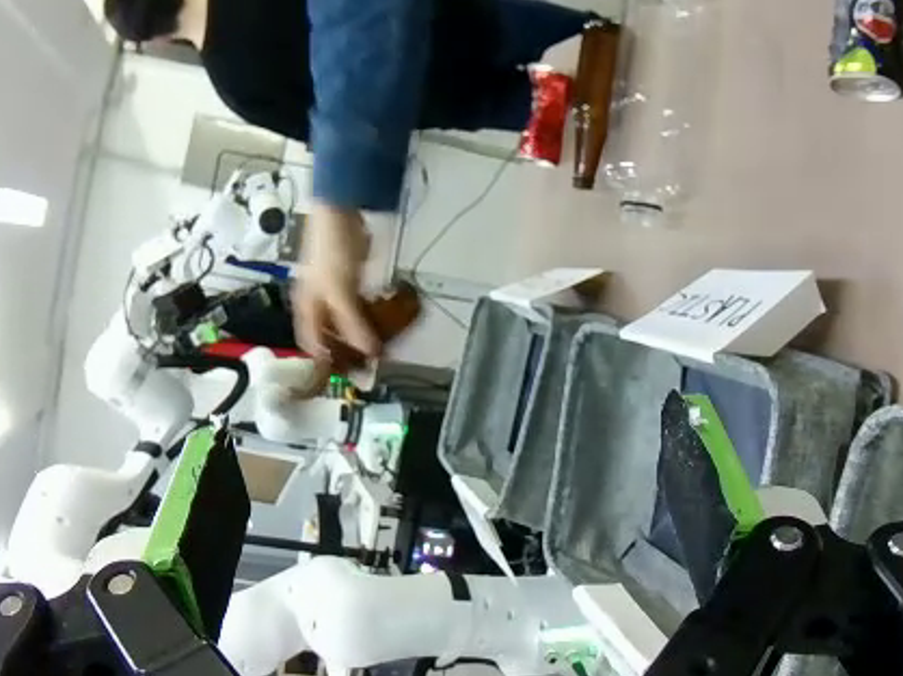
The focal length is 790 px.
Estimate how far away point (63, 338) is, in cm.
513.1
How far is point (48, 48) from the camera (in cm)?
387.9
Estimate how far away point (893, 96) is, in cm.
45.2
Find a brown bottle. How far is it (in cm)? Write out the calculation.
Pixel: (592, 102)
Edges: (581, 189), (602, 22)
Size in pixels = sqrt((602 - 581)**2 + (189 - 22)**2) = 168 px
Real size ~ 19.7 cm
Depth = focal length * real size / size in pixels = 790 * 19.7 / 168 = 92.6 cm
